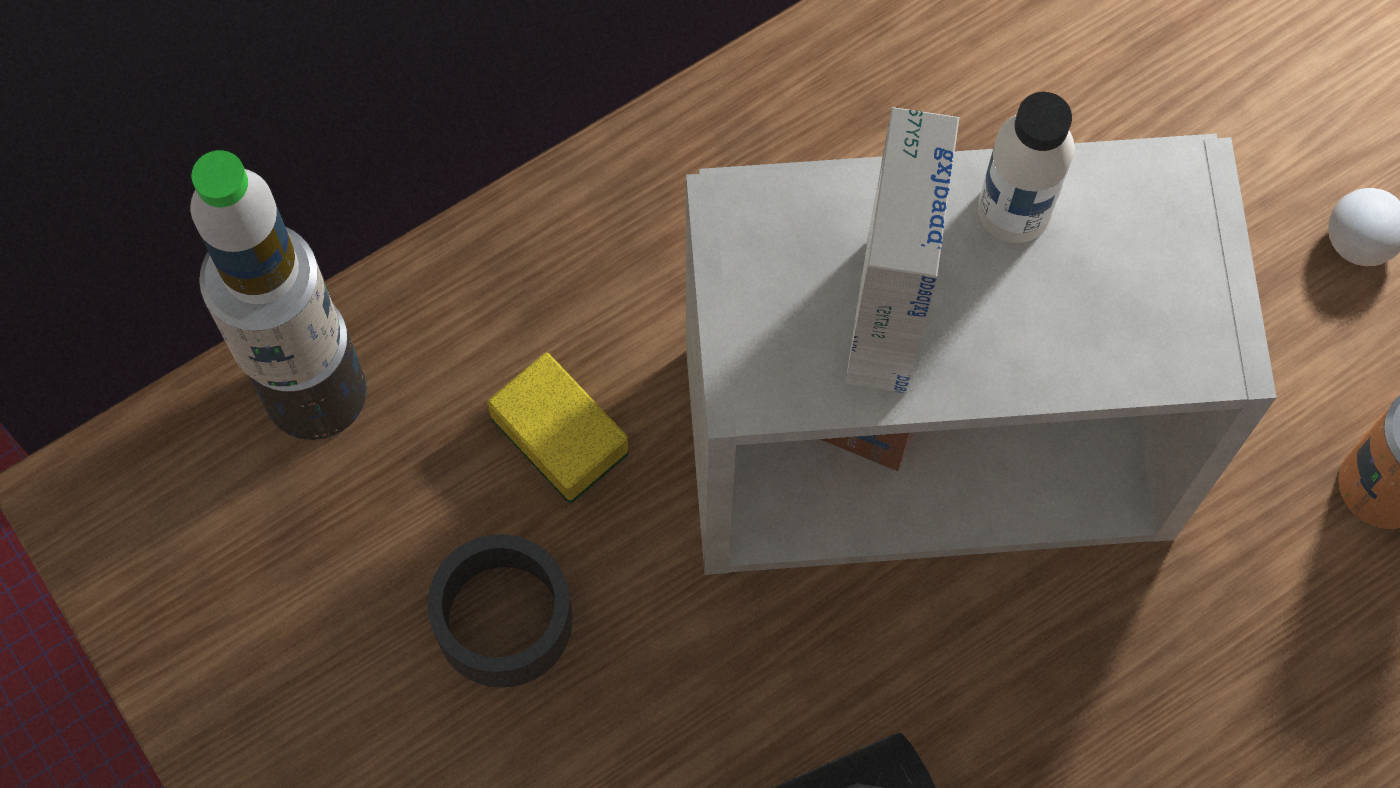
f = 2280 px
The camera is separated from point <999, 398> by 1.33m.
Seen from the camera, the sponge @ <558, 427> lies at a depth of 1.59m.
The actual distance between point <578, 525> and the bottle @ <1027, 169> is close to 0.48m.
